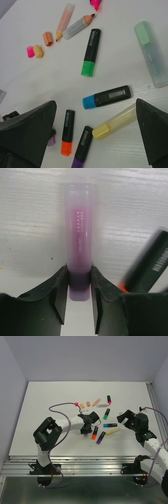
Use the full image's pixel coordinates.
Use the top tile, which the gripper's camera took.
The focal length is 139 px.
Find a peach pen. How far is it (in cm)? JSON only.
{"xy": [65, 19], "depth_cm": 35.9}
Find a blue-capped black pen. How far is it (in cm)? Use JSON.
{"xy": [106, 96], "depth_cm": 26.5}
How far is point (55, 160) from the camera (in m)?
0.357
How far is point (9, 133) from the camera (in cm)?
7.2
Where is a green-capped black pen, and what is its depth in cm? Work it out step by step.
Position in the image: (90, 51)
Edge pixels: (86, 75), (96, 28)
Size in the image = √((96 − 86)² + (75 − 28)²) = 48 px
Actual size ≈ 10.4 cm
Distance from the camera = focal length × actual size ÷ size in the image = 139 × 10.4 ÷ 48 = 30.1 cm
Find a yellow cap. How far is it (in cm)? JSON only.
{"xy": [38, 51], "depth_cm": 41.2}
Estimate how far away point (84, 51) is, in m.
0.325
